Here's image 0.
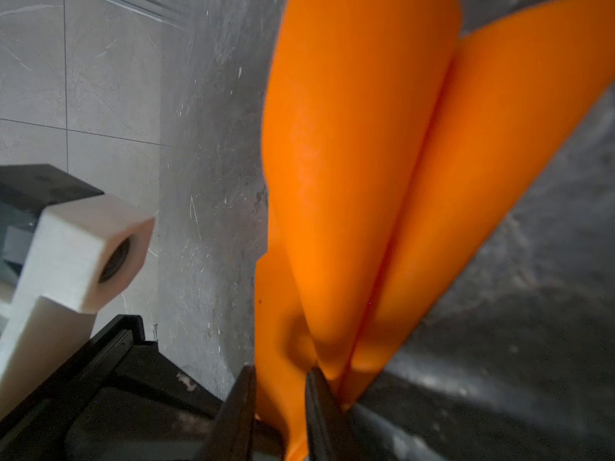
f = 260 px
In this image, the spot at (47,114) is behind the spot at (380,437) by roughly 40.4 centimetres.
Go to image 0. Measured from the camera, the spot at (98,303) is 8.0 centimetres away.
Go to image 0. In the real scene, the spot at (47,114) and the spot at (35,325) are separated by 65.6 centimetres, point to point.
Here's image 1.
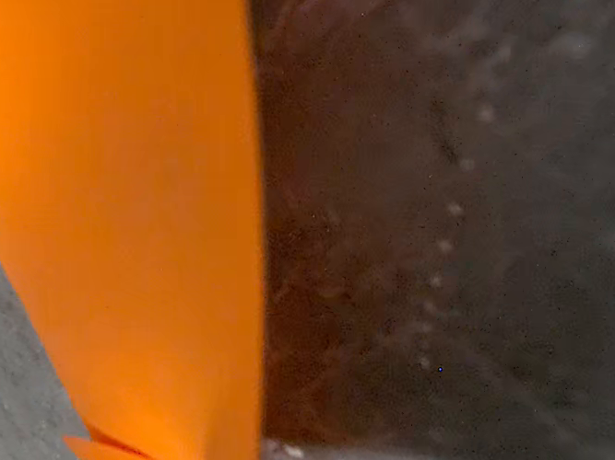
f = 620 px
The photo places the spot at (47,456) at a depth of 20.6 centimetres.
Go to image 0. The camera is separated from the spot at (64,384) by 9.9 centimetres.
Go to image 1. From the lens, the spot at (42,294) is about 12.7 centimetres away.
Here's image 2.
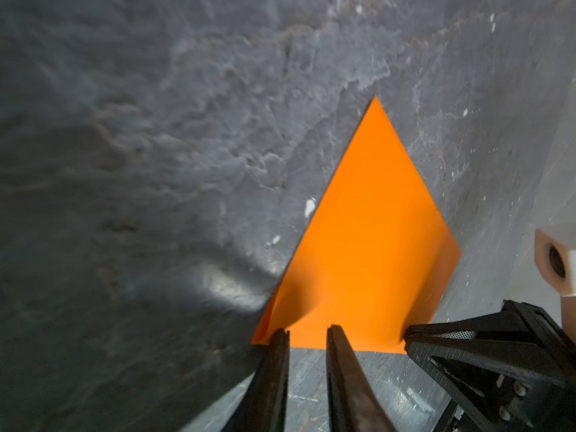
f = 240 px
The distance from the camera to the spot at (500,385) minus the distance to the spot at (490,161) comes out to -5.5 centimetres.
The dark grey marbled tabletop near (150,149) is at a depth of 5.5 centimetres.
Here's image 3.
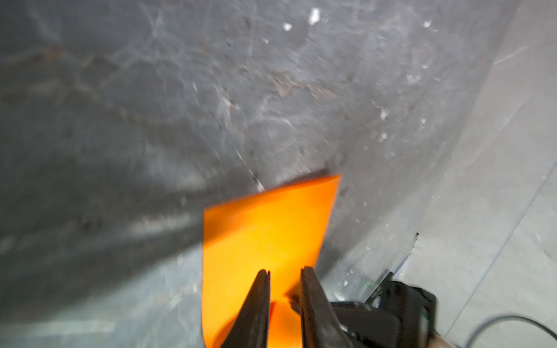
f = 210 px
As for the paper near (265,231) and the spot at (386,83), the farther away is the spot at (386,83).
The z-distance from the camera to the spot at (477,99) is 52.0 centimetres.
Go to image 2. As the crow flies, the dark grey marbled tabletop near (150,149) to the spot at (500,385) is 22.9 centimetres.
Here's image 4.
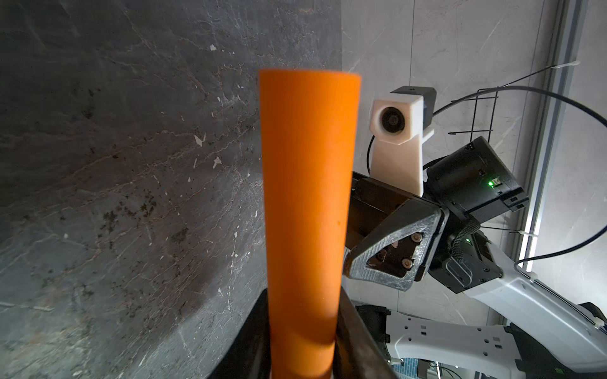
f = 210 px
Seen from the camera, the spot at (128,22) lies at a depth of 12.2 centimetres.
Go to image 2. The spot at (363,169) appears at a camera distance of 10.0 centimetres.
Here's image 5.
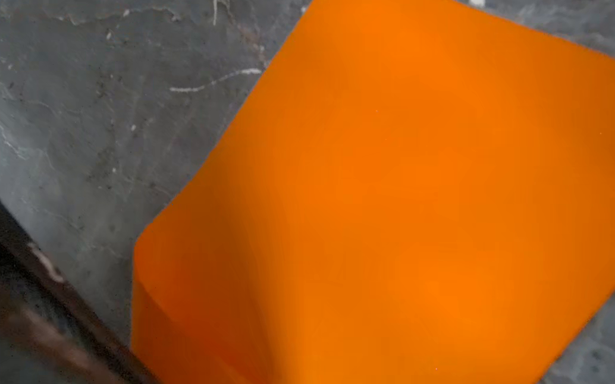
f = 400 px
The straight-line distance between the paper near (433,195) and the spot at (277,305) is 4.7 centimetres.
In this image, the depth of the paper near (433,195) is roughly 9.5 centimetres.
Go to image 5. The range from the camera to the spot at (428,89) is 10.3 centimetres.
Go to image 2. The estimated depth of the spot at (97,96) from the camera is 4.8 centimetres.
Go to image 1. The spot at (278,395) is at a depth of 10.1 centimetres.
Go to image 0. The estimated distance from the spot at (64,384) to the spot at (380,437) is 12.6 centimetres.
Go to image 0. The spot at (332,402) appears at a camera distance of 7.5 centimetres.
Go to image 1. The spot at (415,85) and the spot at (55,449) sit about 18.2 centimetres from each other.
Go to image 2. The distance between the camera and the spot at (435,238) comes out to 17.1 centimetres.
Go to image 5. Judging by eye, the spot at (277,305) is 10.2 centimetres from the camera.
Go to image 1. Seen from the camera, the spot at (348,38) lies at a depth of 5.9 centimetres.
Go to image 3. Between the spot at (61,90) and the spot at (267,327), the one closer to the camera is the spot at (61,90).
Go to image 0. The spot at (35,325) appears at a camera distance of 7.3 centimetres.
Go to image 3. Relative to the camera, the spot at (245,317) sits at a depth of 7.3 centimetres.
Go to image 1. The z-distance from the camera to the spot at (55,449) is 19.5 centimetres.
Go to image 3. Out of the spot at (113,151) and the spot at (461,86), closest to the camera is the spot at (113,151).
